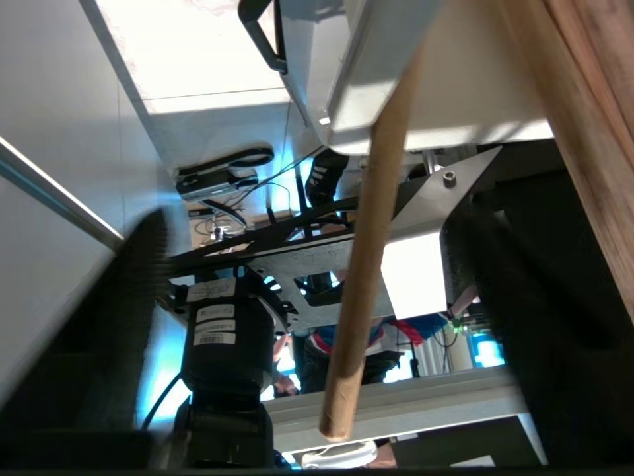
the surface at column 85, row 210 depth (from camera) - 21.0 in.
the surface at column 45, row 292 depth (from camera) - 15.7 in.
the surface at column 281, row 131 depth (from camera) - 43.2 in.
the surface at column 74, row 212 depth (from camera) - 19.5 in.
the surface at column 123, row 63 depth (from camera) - 32.0 in.
